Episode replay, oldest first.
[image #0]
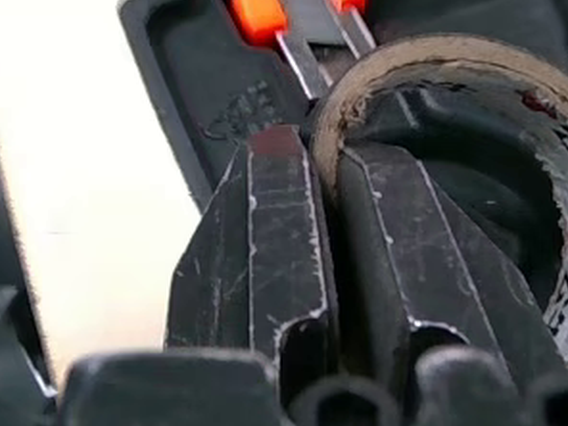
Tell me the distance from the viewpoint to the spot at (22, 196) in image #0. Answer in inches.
Measured from the camera, the spot at (22, 196) in image #0 is 6.4 inches away.
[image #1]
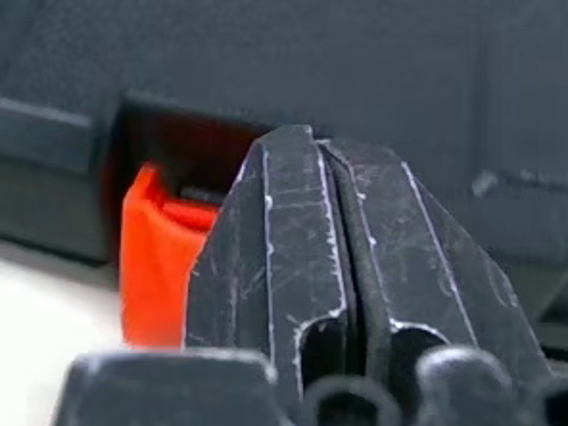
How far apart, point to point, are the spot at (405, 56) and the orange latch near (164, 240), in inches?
The vector from the spot at (405, 56) to the orange latch near (164, 240) has a length of 2.1 inches.
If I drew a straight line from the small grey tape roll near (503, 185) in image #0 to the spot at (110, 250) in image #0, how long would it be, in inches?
Between the small grey tape roll near (503, 185) in image #0 and the spot at (110, 250) in image #0, the distance is 3.1 inches.
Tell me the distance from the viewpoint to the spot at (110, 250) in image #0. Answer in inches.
In camera coordinates, the spot at (110, 250) in image #0 has a depth of 6.2 inches.
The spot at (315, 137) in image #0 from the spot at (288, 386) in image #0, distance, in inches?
A string stretched from the spot at (315, 137) in image #0 to the spot at (288, 386) in image #0 would measure 1.6 inches.
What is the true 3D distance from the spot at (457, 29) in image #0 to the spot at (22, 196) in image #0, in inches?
The estimated distance from the spot at (22, 196) in image #0 to the spot at (457, 29) in image #0 is 3.8 inches.
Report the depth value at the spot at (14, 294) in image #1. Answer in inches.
Seen from the camera, the spot at (14, 294) in image #1 lies at a depth of 6.6 inches.
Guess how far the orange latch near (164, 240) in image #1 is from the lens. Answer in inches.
The estimated depth of the orange latch near (164, 240) in image #1 from the camera is 4.4 inches.
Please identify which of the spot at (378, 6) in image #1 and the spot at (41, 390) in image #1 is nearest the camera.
Measured from the camera, the closer of the spot at (378, 6) in image #1 and the spot at (41, 390) in image #1 is the spot at (378, 6) in image #1.
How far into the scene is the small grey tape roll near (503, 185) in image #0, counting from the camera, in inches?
By my estimate, the small grey tape roll near (503, 185) in image #0 is 5.8 inches from the camera.
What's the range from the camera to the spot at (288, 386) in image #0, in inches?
The depth of the spot at (288, 386) in image #0 is 2.5 inches.
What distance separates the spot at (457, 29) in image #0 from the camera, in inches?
From where the picture was taken, the spot at (457, 29) in image #0 is about 6.0 inches away.
